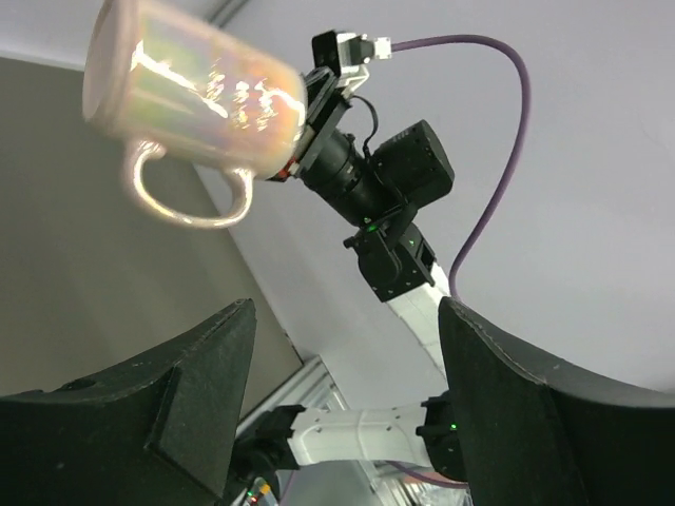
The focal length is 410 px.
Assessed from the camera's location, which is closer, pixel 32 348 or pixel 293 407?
pixel 32 348

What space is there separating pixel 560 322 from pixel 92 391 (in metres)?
0.77

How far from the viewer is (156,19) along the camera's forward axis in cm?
20.5

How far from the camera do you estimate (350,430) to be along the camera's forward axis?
0.54 m

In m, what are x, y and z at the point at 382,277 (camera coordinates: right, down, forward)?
(0.038, 0.023, 0.402)

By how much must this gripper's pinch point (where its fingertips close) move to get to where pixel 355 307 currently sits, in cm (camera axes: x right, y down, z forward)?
(2.7, 9.4, 72.6)

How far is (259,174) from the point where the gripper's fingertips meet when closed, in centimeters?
14.3

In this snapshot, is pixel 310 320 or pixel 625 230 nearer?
pixel 625 230

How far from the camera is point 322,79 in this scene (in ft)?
1.10

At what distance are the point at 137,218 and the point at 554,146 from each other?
71.2cm

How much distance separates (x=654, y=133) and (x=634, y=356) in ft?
1.15

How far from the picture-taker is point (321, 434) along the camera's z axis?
555mm

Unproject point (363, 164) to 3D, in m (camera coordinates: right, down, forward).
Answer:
(0.019, -0.083, 0.385)

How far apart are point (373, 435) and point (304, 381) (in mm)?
374

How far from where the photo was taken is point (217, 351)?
107 millimetres

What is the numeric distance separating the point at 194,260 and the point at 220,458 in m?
0.72

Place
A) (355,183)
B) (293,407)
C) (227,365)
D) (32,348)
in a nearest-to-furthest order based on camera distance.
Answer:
(227,365) → (355,183) → (32,348) → (293,407)

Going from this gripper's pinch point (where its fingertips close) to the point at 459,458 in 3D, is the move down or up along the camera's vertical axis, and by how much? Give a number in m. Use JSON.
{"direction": "down", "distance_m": 0.211}

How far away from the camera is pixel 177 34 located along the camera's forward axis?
0.691 ft

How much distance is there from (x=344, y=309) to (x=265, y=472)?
0.38 meters

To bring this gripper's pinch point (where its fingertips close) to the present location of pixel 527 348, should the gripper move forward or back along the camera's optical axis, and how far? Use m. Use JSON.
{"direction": "back", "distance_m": 0.054}

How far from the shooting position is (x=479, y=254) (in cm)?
73.9

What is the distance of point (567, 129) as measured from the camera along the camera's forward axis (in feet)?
2.09

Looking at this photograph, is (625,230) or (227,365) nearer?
(227,365)

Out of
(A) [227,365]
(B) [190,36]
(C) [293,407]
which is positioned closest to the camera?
(A) [227,365]

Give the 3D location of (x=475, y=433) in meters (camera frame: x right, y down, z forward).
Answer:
(0.034, 0.046, 0.106)

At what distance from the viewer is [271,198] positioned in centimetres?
90.8
